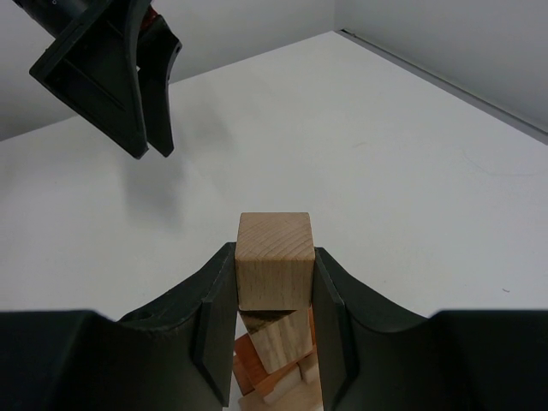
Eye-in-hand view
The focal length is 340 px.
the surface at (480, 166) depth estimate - 38.7cm
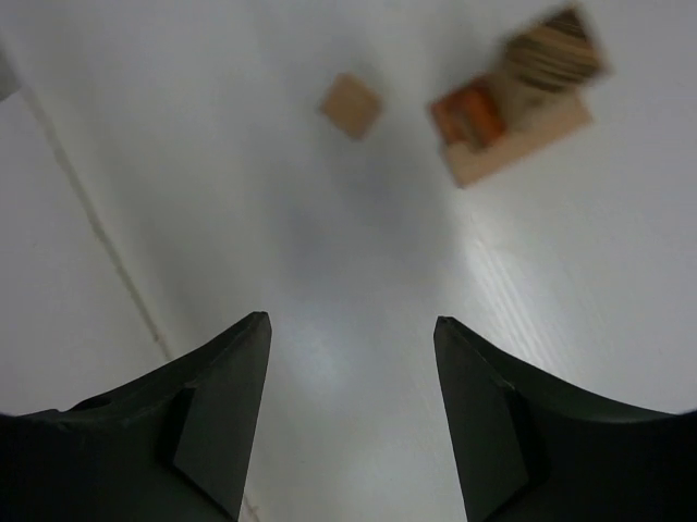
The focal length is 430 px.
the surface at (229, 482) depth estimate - 10.5cm
